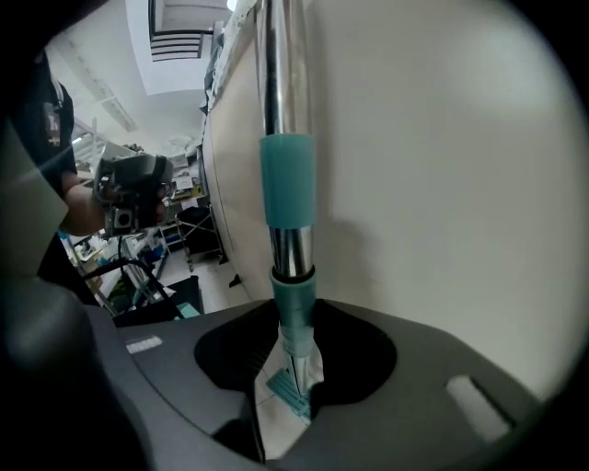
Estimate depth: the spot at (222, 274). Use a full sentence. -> Looking through the camera, the spot at (222, 274) is about 1.57 m away.
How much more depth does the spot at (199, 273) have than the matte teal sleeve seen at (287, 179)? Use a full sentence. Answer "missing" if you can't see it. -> Along the depth axis, the spot at (199, 273) lies beyond the matte teal sleeve seen at (287, 179) by 1.57 m.
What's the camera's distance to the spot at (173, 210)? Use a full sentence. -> The camera sees the spot at (173, 210) at a depth of 2.18 m.
